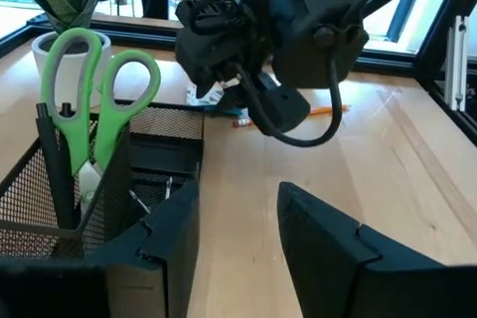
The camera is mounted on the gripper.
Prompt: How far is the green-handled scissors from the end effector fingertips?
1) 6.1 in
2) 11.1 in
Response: 1

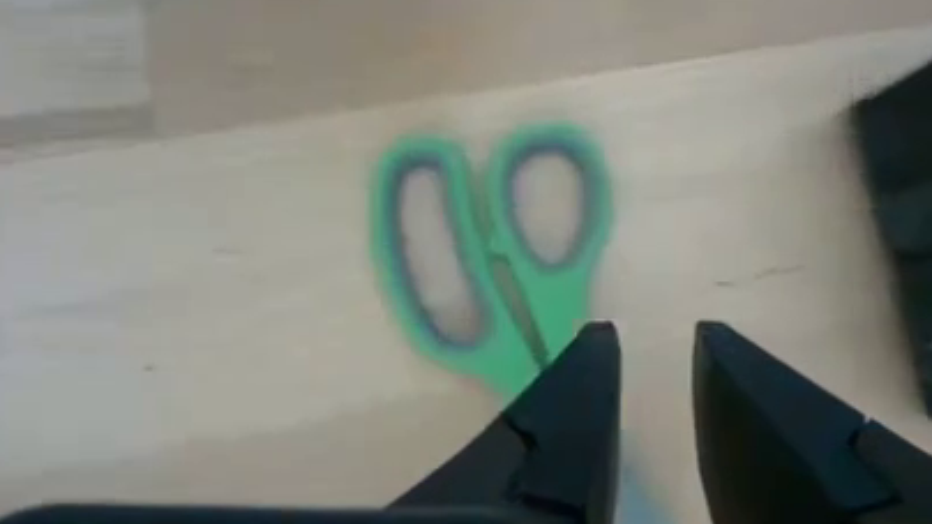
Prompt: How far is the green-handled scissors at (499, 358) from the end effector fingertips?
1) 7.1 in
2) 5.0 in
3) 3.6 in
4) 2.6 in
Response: 2

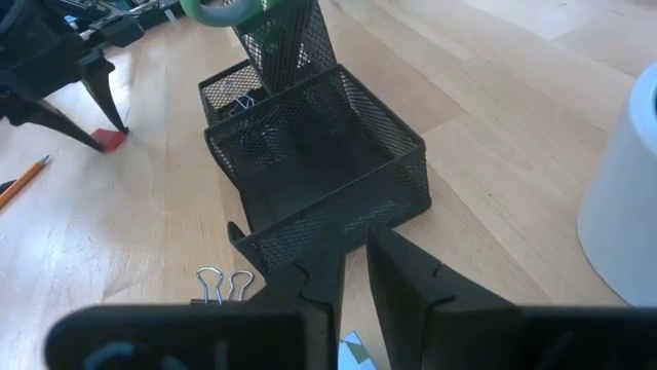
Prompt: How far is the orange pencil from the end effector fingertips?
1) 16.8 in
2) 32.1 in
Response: 1

